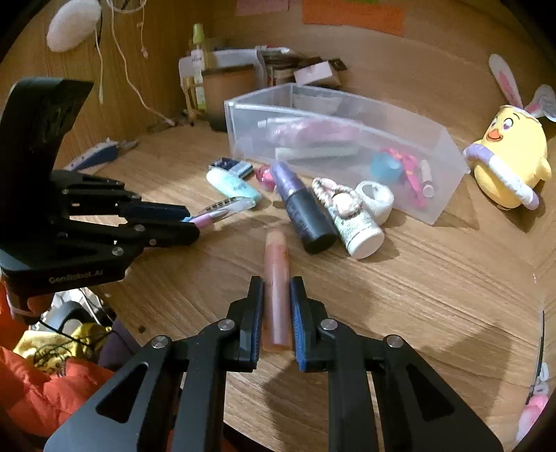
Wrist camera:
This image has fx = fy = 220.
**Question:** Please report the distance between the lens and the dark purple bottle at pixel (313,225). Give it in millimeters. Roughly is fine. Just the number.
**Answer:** 147

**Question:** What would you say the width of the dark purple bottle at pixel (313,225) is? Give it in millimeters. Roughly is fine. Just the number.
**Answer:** 24

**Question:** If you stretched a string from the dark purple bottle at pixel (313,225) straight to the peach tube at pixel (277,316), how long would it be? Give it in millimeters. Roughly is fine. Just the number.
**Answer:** 70

